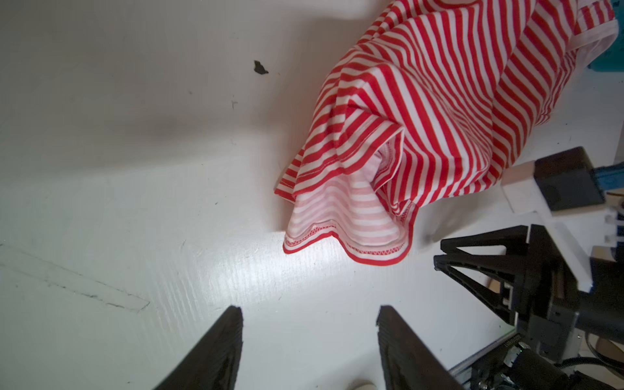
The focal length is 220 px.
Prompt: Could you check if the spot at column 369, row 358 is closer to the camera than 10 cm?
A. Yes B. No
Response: B.

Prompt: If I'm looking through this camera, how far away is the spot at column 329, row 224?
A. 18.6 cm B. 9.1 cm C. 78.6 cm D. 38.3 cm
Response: A.

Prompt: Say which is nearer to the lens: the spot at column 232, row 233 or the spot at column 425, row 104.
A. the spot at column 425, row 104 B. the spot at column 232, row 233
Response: A.

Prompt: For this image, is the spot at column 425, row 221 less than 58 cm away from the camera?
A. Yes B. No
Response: A.

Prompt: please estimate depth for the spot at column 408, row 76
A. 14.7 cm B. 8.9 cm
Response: A.

